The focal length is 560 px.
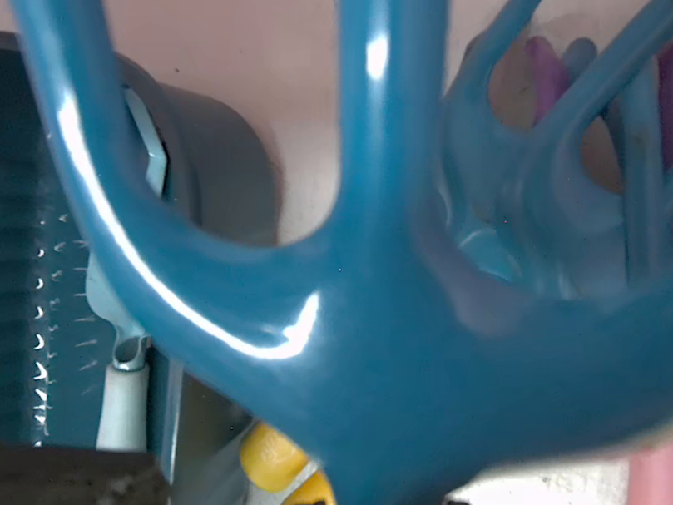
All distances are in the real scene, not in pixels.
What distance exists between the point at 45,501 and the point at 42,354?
215 millimetres

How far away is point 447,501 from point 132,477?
0.245 feet

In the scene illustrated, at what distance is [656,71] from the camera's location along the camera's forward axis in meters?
0.134

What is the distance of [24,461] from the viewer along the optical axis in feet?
0.397

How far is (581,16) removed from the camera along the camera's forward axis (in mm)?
167

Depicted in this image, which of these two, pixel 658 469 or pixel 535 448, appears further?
pixel 658 469

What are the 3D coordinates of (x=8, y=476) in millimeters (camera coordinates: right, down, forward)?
(-62, 40, 118)

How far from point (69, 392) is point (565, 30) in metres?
0.282

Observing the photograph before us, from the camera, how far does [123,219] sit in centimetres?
7.4

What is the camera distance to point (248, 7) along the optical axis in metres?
0.226

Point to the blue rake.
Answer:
(397,344)

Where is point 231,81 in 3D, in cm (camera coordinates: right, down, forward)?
(-4.2, -6.6, 23.5)

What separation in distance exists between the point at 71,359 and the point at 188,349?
0.839ft

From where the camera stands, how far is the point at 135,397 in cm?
28.3

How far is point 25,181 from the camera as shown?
0.300 meters

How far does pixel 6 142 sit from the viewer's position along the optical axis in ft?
0.947
